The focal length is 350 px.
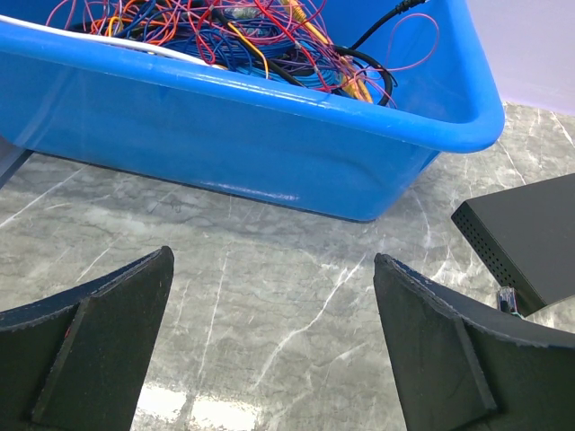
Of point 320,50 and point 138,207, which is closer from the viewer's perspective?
point 138,207

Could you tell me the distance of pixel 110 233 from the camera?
263 millimetres

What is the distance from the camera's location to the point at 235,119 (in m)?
0.215

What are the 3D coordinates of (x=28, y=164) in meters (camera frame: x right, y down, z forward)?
(-0.215, -0.044, 0.289)

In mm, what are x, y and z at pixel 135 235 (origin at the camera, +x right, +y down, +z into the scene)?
(-114, 13, 264)

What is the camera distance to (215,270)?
0.841 ft

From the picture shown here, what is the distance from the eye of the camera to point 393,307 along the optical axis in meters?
0.123

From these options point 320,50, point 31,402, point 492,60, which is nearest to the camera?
point 31,402

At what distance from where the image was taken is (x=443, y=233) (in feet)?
1.008

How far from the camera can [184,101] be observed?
8.20 inches

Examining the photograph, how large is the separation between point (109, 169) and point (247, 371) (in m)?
0.203

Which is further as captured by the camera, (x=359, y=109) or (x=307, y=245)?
(x=307, y=245)

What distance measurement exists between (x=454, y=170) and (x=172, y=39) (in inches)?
11.60

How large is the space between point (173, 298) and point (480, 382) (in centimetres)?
20.8

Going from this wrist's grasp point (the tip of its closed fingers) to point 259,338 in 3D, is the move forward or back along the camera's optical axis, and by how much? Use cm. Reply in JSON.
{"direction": "forward", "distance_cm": 8.3}

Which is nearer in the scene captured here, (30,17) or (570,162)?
(30,17)

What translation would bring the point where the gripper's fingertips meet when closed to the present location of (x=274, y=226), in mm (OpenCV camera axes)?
(-4, -10, 137)

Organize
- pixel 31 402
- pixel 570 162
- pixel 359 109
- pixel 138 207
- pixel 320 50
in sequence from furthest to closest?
1. pixel 570 162
2. pixel 320 50
3. pixel 138 207
4. pixel 359 109
5. pixel 31 402

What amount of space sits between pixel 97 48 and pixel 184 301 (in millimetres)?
160

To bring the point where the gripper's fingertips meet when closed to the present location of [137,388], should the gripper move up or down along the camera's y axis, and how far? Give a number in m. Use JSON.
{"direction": "down", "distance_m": 0.039}

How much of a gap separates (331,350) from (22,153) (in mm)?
299

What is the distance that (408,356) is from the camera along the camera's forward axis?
10.8 cm

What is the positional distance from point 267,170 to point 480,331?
0.660 ft

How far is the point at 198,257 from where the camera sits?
0.261 meters

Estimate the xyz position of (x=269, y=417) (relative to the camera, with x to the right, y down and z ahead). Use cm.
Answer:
(-1.0, 11.8, 20.5)

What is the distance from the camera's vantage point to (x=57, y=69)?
0.202 m

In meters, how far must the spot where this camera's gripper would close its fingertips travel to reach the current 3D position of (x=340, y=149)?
0.103
